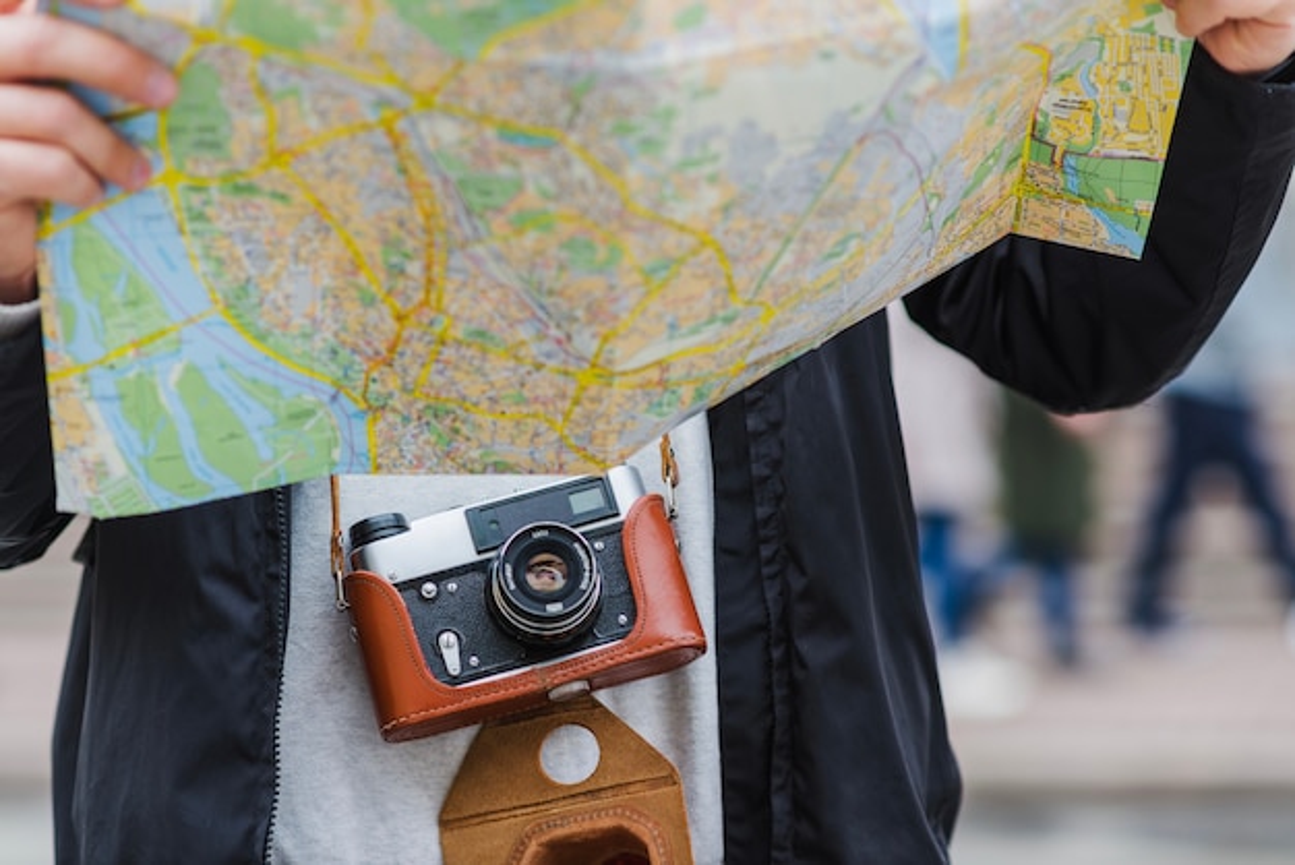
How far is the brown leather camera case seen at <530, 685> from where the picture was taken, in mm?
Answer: approx. 1230 millimetres
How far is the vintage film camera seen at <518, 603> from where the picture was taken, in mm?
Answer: approx. 1232 millimetres
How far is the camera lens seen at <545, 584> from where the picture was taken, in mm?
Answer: approx. 1238 millimetres
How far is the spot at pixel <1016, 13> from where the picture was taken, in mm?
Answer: approx. 1070 millimetres
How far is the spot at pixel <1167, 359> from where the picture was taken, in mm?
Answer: approx. 1303 millimetres
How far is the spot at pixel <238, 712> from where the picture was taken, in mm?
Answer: approx. 1224 millimetres
